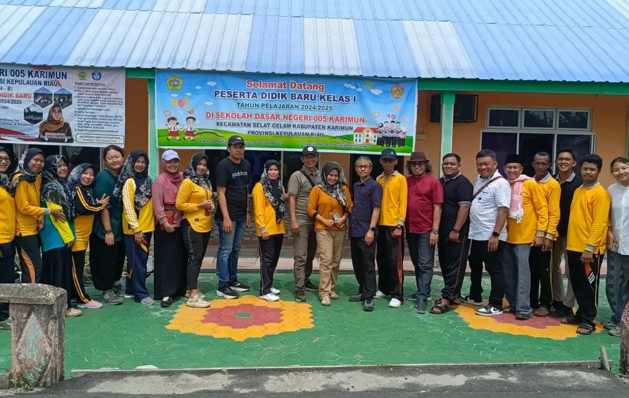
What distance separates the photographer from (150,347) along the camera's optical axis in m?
4.51

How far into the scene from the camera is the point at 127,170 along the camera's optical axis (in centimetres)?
557

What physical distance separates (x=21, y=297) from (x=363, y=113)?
5118 millimetres

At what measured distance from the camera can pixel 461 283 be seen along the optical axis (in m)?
5.87

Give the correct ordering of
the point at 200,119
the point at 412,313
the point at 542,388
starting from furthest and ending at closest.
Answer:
the point at 200,119 > the point at 412,313 > the point at 542,388

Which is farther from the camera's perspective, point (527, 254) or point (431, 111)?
point (431, 111)

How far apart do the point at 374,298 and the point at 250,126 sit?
2956 mm

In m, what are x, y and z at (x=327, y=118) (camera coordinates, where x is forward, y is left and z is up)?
(7.44, -0.18, 1.12)

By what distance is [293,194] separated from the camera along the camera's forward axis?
5.91m

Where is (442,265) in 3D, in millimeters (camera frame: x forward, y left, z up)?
(5898, -1409, -734)

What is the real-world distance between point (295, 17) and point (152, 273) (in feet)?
16.5

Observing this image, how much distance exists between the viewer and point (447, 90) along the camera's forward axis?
7.55 metres

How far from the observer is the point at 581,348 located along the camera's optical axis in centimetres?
466

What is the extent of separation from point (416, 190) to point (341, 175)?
0.82 m

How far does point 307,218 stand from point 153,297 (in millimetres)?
1921

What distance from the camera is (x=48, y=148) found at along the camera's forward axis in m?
9.56

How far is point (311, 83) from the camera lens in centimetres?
740

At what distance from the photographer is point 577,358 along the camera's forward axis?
14.5ft

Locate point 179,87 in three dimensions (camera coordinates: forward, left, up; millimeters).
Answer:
(7231, 1827, 1508)

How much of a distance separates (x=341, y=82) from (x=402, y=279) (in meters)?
2.99

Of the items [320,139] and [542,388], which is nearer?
[542,388]

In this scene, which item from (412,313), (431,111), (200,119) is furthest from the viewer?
(431,111)

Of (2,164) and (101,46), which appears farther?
(101,46)
